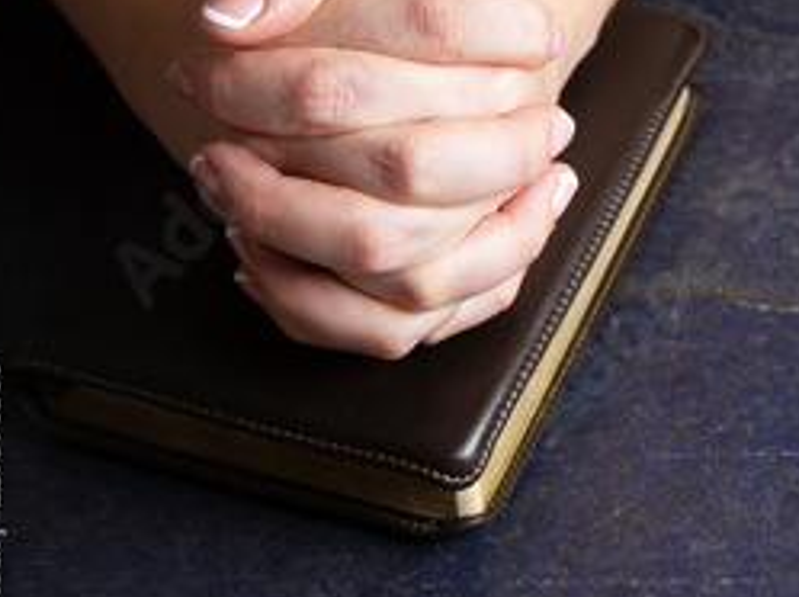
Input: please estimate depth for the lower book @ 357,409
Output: 60.1cm
